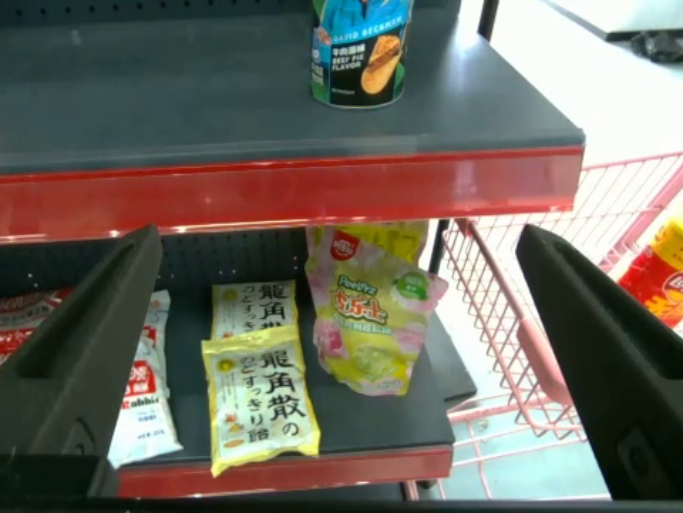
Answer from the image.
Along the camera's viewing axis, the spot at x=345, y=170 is 27.6 centimeters out.
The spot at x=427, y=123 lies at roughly 30.2 centimeters from the camera.
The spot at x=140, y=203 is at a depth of 26.4 centimeters.
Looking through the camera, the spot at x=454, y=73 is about 37.4 centimeters away.
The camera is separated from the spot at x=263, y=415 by 57.5 centimeters.
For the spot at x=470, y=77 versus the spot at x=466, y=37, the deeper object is the spot at x=466, y=37.
